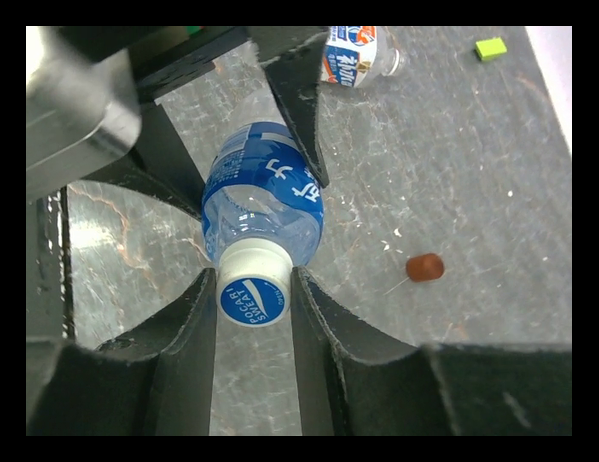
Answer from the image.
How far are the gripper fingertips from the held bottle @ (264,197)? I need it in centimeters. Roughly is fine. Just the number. 4
